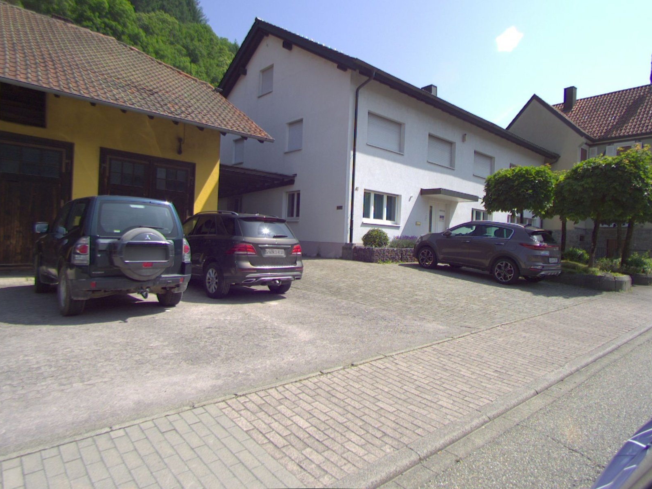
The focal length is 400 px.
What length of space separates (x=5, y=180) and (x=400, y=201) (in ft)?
42.9

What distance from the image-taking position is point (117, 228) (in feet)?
21.4

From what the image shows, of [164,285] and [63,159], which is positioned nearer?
[164,285]

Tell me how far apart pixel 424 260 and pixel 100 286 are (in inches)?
393

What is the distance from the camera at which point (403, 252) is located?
14487 millimetres

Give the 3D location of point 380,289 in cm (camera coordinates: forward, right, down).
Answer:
(947, 127, 101)

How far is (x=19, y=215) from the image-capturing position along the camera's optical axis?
10.0 m

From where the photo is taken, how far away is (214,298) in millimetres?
8106

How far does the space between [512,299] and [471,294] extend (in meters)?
0.84

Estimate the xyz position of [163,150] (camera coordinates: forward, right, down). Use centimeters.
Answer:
(1241, -505, -282)

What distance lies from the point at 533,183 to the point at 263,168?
36.6ft

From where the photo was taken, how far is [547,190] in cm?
1360

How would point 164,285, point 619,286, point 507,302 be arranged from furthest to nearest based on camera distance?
point 619,286
point 507,302
point 164,285

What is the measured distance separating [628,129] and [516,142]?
23.9 feet

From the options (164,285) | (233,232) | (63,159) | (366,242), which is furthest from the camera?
(366,242)

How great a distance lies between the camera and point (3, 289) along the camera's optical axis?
8.07m

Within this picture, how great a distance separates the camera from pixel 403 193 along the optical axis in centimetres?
1673

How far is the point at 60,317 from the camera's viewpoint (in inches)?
237

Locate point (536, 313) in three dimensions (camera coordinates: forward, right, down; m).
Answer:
(7.69, 3.94, 1.25)

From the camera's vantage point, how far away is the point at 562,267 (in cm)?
1125

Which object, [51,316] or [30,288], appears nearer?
[51,316]

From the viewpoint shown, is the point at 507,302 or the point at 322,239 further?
the point at 322,239

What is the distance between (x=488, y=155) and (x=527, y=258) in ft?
41.2
